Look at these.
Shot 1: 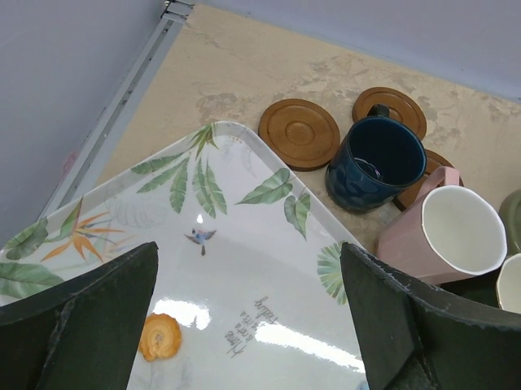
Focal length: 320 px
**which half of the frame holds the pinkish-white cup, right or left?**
right

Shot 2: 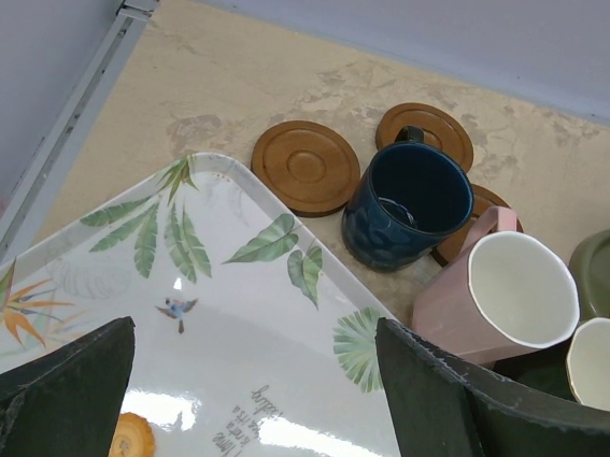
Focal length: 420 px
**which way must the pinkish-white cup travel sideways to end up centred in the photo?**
left

